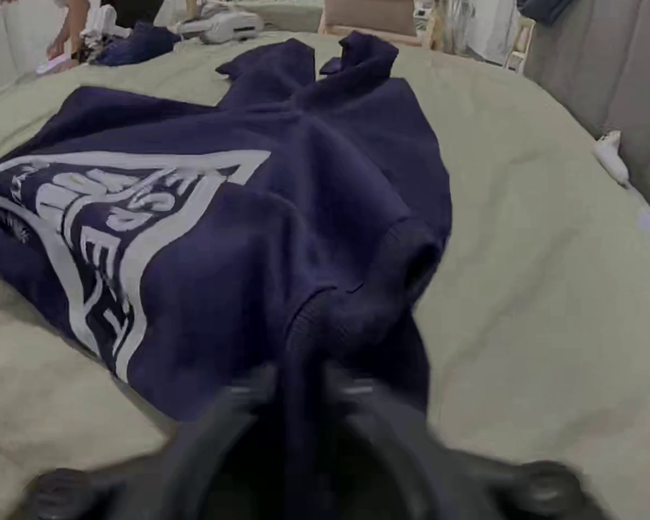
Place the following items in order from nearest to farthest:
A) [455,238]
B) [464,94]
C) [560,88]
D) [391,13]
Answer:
[455,238]
[464,94]
[560,88]
[391,13]

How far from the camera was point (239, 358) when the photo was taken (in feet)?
0.40

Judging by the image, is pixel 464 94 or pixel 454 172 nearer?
pixel 454 172

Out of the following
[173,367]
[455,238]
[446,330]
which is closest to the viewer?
[173,367]

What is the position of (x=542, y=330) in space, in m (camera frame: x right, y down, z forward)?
(0.147, 0.050, 0.177)

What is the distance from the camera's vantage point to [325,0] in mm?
1059

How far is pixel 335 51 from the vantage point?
0.60m

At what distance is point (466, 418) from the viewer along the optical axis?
14.1cm

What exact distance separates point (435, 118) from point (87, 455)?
0.47m

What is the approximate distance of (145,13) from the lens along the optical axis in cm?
87.8

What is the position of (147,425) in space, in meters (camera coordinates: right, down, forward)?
(-0.084, 0.083, 0.123)

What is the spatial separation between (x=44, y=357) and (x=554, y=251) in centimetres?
38.3

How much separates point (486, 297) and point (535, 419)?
0.284 feet

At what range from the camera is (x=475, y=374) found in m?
0.16

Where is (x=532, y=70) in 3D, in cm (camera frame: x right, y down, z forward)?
(62.5, -53.3, 67.3)

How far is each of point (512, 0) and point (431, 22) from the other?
2470mm

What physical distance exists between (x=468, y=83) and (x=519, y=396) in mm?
610

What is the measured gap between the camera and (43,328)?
0.14 metres

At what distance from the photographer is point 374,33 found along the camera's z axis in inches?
42.31

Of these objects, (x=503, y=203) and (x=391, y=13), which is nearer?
(x=503, y=203)

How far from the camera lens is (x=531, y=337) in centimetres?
17.4

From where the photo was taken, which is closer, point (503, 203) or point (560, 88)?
point (503, 203)

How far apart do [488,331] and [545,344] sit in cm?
4.5
